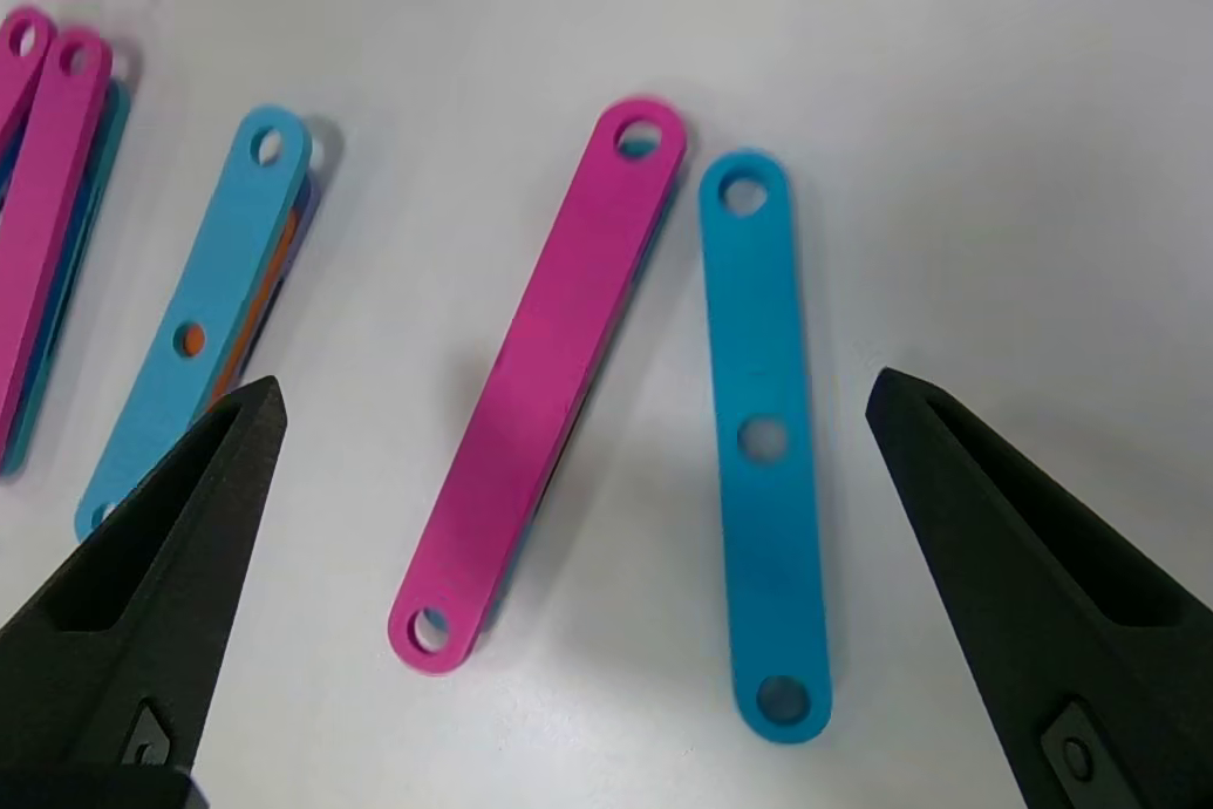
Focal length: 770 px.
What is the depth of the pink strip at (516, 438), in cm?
16.1
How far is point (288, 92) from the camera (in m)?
0.195
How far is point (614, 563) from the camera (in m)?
0.163
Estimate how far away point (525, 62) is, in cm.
17.8
